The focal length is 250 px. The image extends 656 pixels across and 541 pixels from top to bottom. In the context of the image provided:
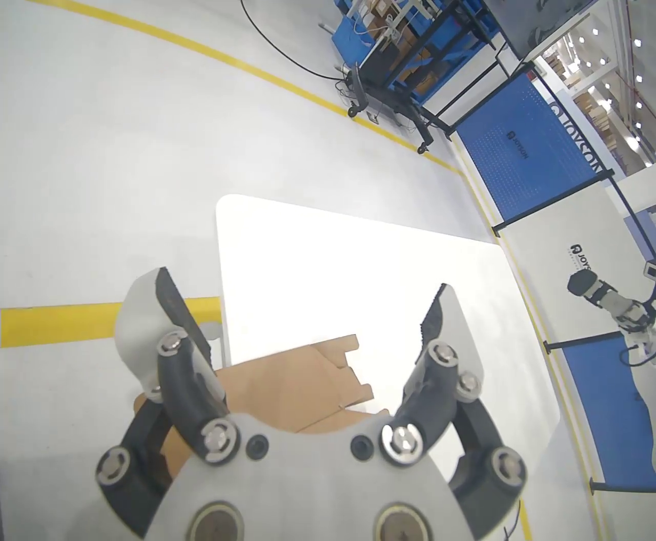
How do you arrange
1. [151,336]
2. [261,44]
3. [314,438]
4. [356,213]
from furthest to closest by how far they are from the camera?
[261,44] → [356,213] → [151,336] → [314,438]

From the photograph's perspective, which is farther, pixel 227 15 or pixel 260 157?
pixel 227 15

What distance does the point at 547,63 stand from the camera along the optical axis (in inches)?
106.45

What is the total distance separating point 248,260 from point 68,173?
2.969ft

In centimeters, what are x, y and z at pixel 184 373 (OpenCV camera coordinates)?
(-4.2, 3.2, 7.8)

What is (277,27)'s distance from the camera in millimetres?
1871

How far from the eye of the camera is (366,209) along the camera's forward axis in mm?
1583

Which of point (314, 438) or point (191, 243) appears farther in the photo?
point (191, 243)

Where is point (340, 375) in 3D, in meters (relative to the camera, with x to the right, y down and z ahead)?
(0.032, 0.121, 0.292)

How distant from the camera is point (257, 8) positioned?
1825 mm

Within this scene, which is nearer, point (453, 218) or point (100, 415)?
point (100, 415)

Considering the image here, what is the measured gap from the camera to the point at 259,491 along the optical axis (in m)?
0.05

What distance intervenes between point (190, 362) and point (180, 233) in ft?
3.03

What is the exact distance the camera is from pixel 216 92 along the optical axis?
123.9cm

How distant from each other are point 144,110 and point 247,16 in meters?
1.47

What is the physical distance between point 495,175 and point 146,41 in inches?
140.96

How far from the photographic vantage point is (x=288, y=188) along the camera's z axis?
1.26 meters

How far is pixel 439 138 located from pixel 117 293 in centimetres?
377.1

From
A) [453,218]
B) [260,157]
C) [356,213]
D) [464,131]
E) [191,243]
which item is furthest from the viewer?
[464,131]

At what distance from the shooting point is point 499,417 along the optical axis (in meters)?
0.49

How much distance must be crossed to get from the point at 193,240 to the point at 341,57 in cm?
259.3

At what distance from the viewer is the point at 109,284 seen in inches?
27.58

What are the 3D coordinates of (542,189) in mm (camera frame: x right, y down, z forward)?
(2513, -937, 2528)
